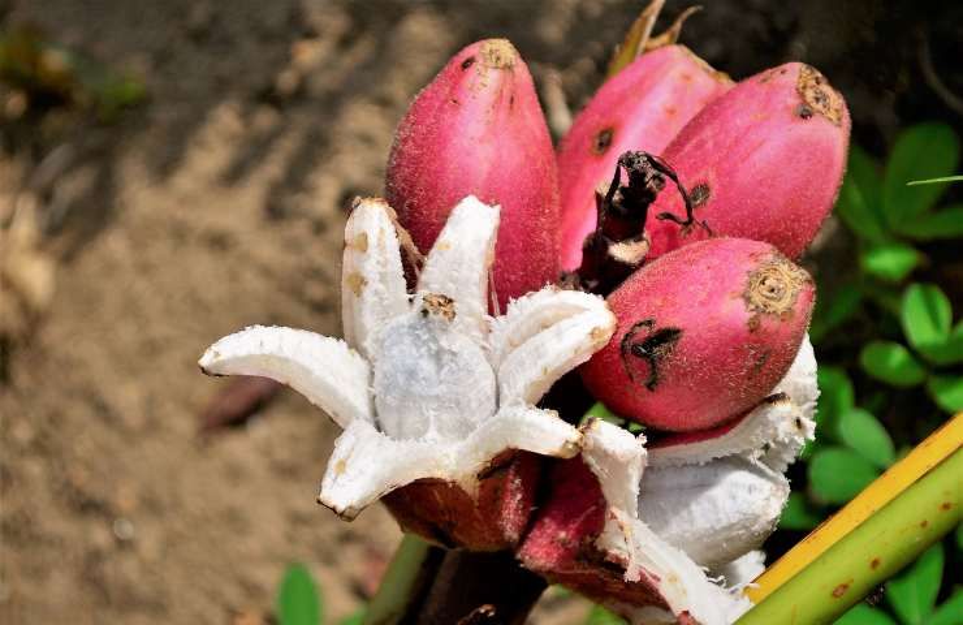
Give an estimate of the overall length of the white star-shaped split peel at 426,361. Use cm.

7.3

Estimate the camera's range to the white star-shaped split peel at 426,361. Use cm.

29.6

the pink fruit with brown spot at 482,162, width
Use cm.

3.2

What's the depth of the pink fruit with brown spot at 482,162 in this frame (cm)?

30.4

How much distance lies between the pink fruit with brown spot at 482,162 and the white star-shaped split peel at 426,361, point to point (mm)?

39

